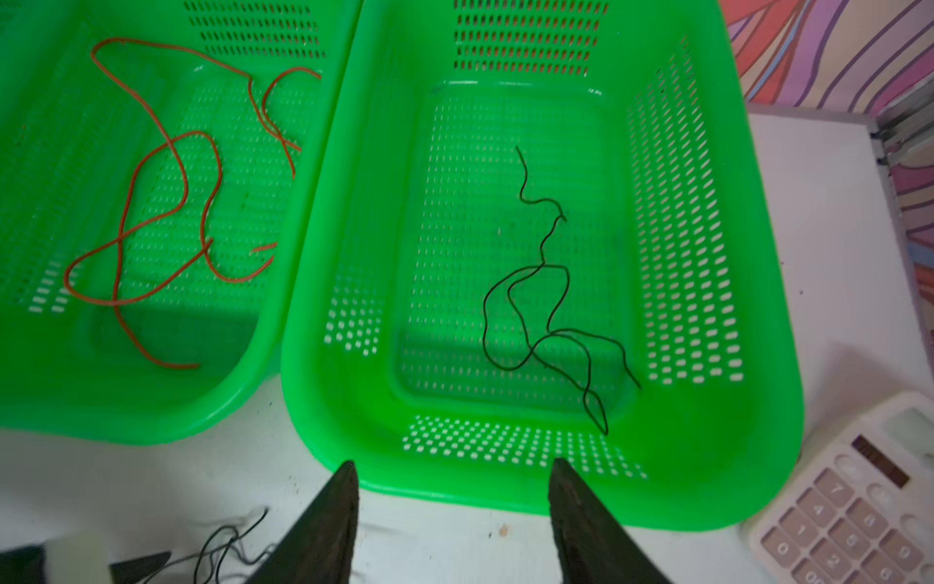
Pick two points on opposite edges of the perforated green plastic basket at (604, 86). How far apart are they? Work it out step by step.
Actual span ≈ 26.7 cm
Edge pixels: (300, 264), (778, 264)
Apparent span = 778 - 300 = 478 px
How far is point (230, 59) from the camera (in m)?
0.354
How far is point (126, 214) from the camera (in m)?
0.309
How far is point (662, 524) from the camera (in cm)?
14.9
